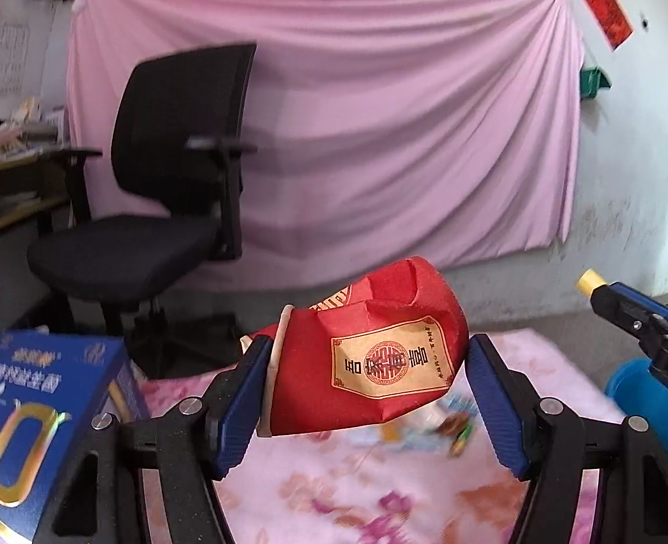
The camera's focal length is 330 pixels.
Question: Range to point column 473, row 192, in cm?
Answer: 100.1 cm

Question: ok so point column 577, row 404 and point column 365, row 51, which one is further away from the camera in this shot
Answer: Point column 365, row 51

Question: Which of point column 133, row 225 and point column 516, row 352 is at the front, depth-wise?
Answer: Point column 516, row 352

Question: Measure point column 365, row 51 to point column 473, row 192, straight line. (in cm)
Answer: 57.4 cm

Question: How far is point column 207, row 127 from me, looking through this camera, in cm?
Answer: 72.6 cm

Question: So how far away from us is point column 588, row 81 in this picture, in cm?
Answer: 81.5 cm

